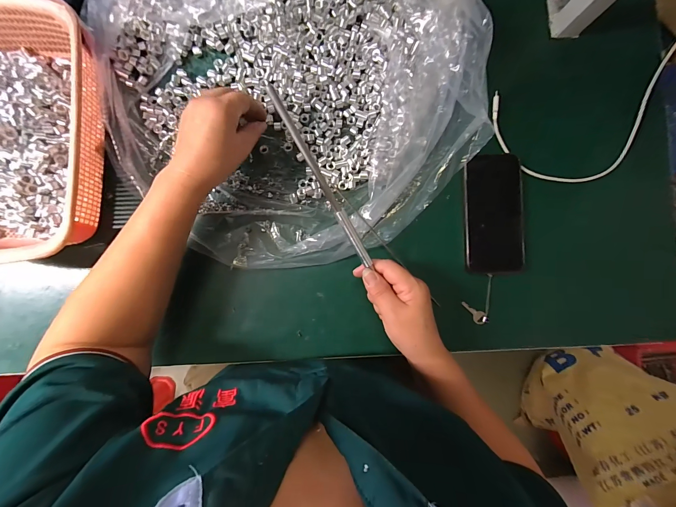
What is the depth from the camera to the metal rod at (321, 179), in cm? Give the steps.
Edges: (266, 84), (370, 269)
Physical span across the view ≈ 21.4 cm
Span in pixels = √((370 - 266)² + (269 - 84)²) = 212 px
Focal length ≈ 290 px
Distance = focal length × physical span / span in pixels = 290 × 21.4 / 212 = 29.3 cm
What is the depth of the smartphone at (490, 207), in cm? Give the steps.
Edges: (492, 154), (495, 273)
Physical span across the view ≈ 16.0 cm
Span in pixels = √((495 - 492)² + (273 - 154)²) = 119 px
Distance = focal length × physical span / span in pixels = 290 × 16.0 / 119 = 39.0 cm
